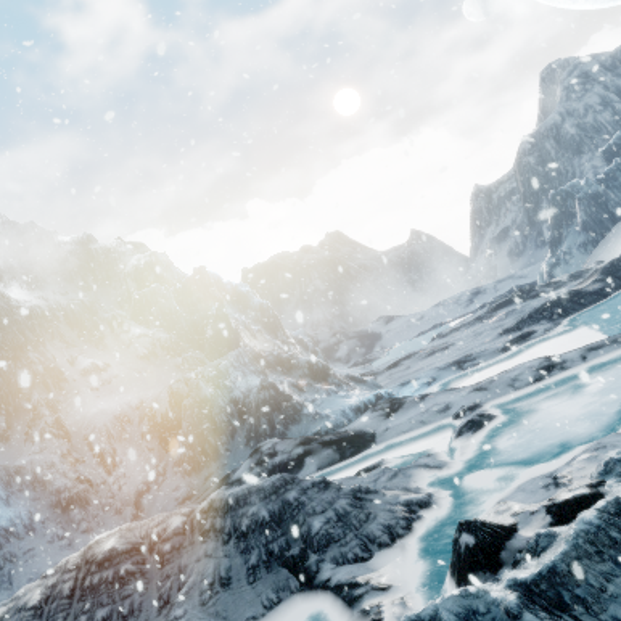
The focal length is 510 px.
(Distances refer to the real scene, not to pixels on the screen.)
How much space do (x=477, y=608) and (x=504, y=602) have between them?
0.30m

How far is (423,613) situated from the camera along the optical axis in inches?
251

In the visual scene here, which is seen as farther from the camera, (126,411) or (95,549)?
(126,411)

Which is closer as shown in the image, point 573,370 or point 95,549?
point 95,549

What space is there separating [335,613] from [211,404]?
17.8m

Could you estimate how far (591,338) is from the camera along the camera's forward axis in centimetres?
2126

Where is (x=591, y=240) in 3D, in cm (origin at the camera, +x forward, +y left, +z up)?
(4673, -2322, 628)

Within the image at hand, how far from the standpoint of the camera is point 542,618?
5788 mm

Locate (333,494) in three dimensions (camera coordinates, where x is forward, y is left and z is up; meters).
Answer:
(11.15, -0.36, -3.63)

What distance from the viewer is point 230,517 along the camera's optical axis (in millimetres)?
11407

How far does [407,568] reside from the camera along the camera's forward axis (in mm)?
8805

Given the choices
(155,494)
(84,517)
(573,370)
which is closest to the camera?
(573,370)

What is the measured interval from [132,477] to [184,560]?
14622mm

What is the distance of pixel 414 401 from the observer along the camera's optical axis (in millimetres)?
19961

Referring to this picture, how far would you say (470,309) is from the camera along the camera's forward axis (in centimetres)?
7074

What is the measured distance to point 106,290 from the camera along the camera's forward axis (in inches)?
1875

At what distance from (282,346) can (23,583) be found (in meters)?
28.1

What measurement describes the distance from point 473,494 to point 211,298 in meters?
36.3

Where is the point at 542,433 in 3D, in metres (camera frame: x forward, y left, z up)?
(13.04, -5.13, -2.67)

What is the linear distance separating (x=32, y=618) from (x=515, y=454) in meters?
11.0

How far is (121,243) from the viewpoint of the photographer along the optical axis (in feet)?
169

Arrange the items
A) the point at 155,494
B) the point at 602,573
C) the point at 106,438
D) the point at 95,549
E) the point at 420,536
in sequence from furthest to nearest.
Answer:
the point at 106,438 > the point at 155,494 > the point at 95,549 > the point at 420,536 > the point at 602,573

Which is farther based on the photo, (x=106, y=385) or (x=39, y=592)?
(x=106, y=385)
